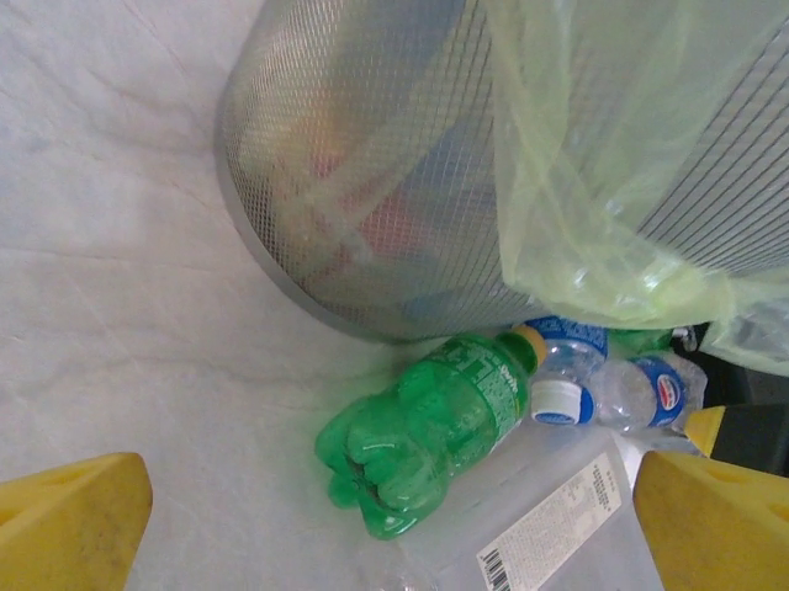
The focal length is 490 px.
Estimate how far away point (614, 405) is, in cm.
34.4
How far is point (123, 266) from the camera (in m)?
0.210
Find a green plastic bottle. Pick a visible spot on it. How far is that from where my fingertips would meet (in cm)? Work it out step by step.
Where the fingertips would meet: pixel (391, 480), depth ≈ 9.3 cm
Green plastic bottle: pixel (396, 448), depth ≈ 20.8 cm
Forward = object depth - fingertip depth = 20.8 - 9.3 = 11.5 cm
Right of the fingertips ≈ 0.3 cm
Down from the fingertips ≈ 3.0 cm
Straight-line distance = sqrt(forward^2 + right^2 + down^2) = sqrt(11.5^2 + 0.3^2 + 3.0^2) = 11.9 cm
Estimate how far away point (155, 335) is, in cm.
21.0
